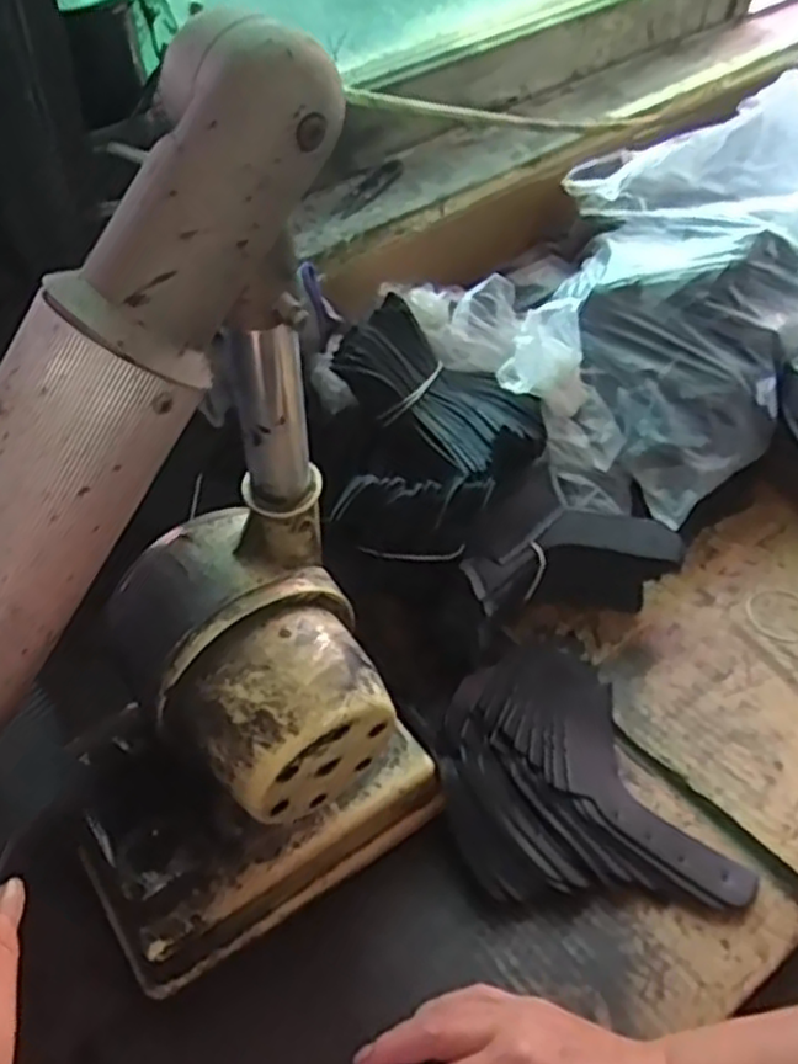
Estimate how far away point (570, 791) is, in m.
0.555
